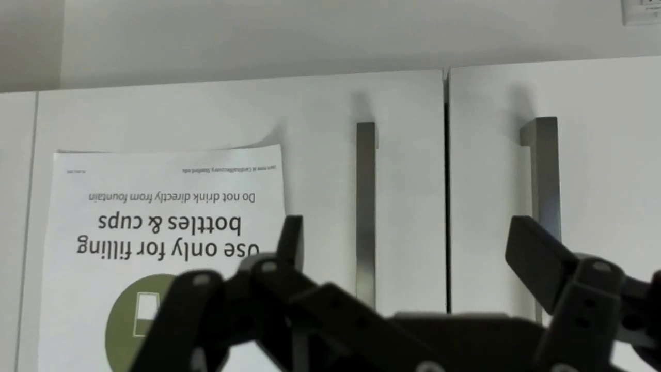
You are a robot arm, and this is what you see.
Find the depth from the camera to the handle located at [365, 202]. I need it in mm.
Looks like 249 mm.
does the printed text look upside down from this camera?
Yes, the printed text is upside down in this view.
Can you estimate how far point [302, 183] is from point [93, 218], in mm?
About 175 mm.
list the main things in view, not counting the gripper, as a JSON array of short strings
["white cabinet doors", "metal bar handles", "printed paper sign", "white wall plate"]
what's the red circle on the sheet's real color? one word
Green
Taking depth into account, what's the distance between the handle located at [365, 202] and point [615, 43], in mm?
They're about 545 mm apart.
